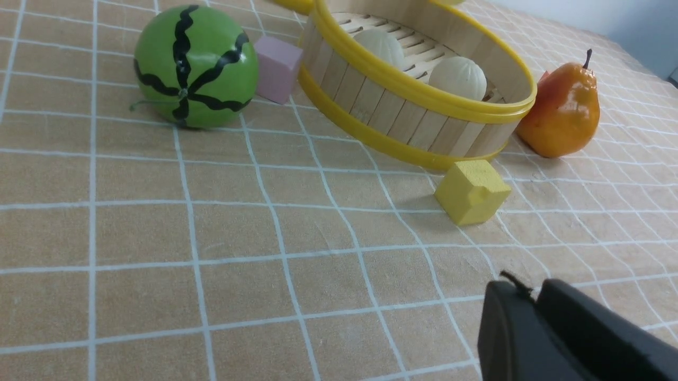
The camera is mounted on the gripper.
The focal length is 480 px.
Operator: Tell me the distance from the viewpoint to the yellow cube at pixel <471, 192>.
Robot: The depth is 0.343 meters.
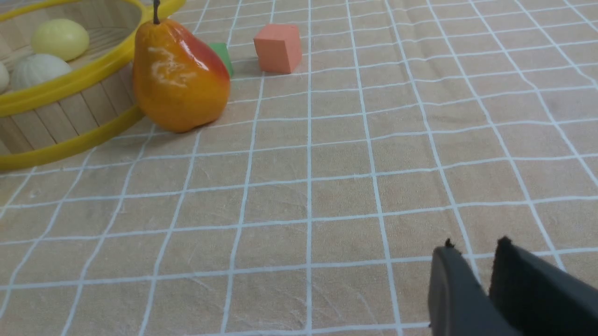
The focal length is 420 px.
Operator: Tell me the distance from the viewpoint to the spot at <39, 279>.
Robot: The depth is 0.281 meters.
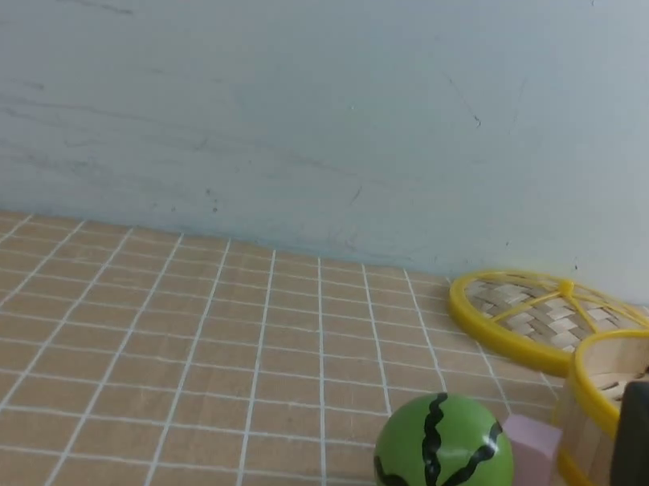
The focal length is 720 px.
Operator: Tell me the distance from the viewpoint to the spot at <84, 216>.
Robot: The depth is 0.708 meters.
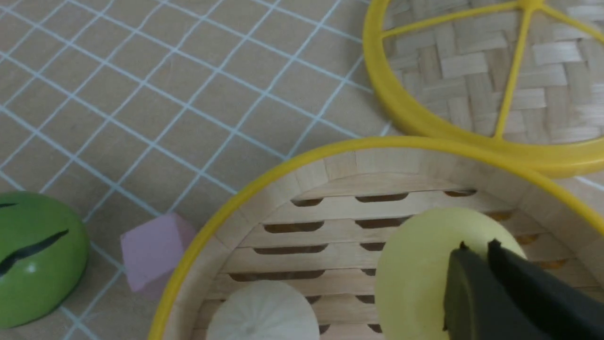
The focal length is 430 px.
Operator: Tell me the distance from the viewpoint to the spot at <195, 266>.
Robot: The depth is 0.211 meters.
